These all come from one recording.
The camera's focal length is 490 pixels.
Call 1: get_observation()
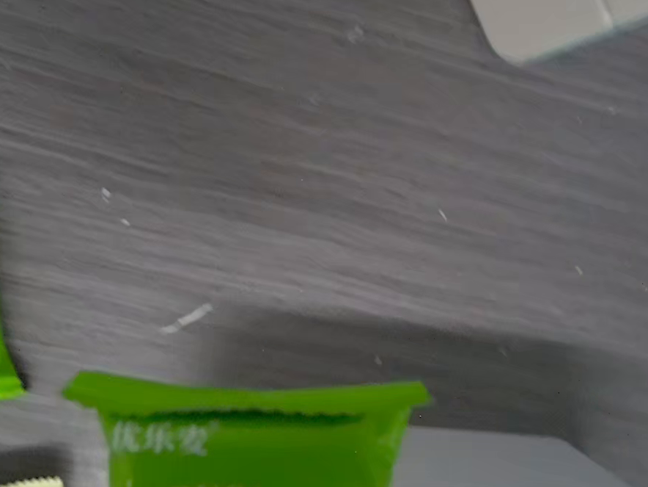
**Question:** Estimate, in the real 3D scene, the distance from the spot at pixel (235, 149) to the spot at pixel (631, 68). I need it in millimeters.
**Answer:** 163 mm.

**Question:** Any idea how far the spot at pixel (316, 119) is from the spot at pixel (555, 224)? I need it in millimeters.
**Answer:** 109 mm.

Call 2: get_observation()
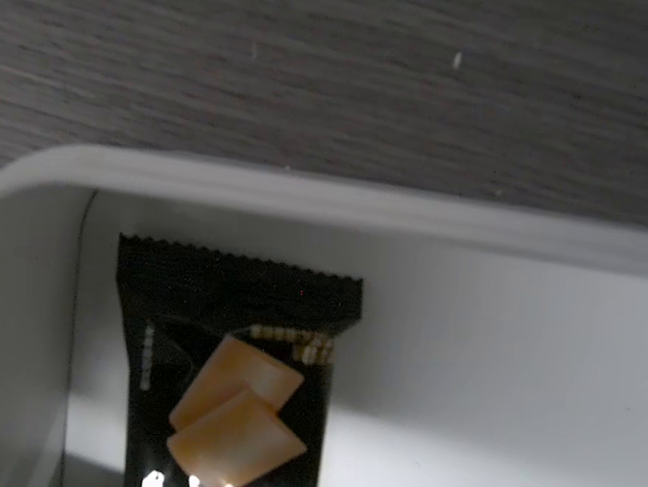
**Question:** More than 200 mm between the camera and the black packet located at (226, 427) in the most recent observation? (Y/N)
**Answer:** N.

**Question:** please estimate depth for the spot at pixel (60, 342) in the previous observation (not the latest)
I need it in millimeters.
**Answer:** 177 mm.

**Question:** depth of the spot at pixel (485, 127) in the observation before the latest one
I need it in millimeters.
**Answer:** 218 mm.

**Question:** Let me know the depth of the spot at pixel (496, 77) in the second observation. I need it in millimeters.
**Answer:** 114 mm.

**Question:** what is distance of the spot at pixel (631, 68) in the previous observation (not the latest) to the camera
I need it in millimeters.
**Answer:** 234 mm.

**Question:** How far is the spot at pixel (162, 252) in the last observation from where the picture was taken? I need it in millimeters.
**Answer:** 100 mm.

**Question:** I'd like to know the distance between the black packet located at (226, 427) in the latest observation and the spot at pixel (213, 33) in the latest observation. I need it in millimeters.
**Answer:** 79 mm.

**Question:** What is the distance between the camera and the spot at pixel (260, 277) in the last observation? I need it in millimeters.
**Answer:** 103 mm.

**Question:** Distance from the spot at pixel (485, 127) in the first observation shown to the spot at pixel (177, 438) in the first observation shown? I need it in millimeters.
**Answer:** 186 mm.

